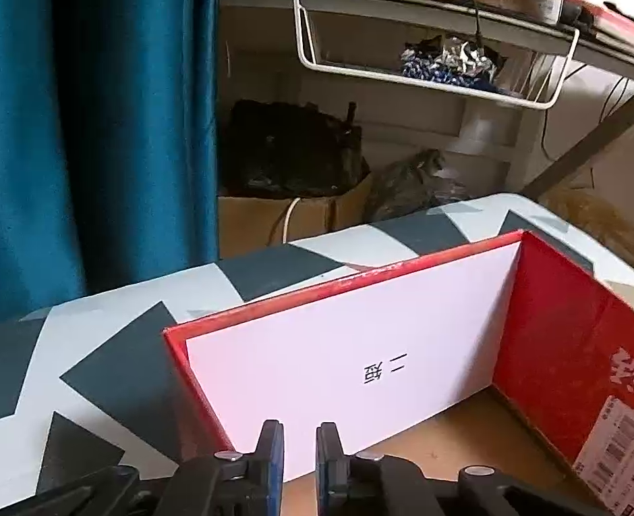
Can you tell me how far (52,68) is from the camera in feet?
0.982

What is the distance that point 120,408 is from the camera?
0.290 m

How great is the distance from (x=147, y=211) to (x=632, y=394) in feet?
1.249

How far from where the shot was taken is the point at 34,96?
11.58 inches

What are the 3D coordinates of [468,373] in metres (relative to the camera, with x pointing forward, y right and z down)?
(0.297, 0.094, 0.069)

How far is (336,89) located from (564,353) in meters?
0.870

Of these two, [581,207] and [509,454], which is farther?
[581,207]

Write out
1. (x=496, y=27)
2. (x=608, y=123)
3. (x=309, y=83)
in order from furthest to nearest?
1. (x=309, y=83)
2. (x=608, y=123)
3. (x=496, y=27)

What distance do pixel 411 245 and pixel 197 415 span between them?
1.208 feet

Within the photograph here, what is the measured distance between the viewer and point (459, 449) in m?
0.280

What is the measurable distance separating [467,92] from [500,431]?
389 mm

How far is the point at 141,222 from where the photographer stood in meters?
0.414

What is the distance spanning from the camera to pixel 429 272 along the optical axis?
9.55 inches

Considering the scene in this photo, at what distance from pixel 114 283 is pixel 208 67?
0.251 meters

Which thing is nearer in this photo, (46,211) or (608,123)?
(46,211)

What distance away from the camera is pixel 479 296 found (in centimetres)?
27.3

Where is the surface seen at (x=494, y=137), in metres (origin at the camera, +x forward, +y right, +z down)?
(1.113, 0.415, -0.289)

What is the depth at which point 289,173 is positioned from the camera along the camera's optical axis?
0.836 m

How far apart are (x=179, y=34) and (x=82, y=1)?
85 millimetres

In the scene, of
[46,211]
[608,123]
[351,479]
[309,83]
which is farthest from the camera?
[309,83]

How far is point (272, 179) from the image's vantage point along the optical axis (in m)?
0.822

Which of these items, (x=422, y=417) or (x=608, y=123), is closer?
(x=422, y=417)

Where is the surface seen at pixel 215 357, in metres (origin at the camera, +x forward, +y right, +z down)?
(0.192, -0.040, 0.039)
